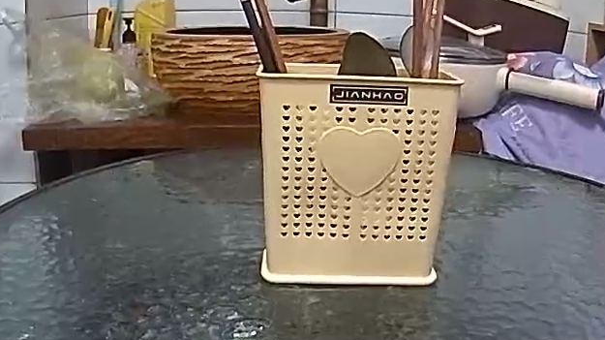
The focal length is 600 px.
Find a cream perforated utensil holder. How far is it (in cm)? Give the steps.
Location: (349, 177)
Edges: (264, 173), (448, 175)
Size in pixels = sqrt((448 - 264)^2 + (175 - 173)^2) = 184 px
Physical size: about 13.1 cm
Distance from the camera = focal length * physical size / size in pixels = 600 * 13.1 / 184 = 42.7 cm
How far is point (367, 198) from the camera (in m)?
0.416
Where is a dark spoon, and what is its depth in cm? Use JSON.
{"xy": [365, 51], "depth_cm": 42.0}
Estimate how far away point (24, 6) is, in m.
0.949
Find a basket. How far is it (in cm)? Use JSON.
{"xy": [210, 64], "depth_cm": 98.1}
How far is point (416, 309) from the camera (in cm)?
40.6
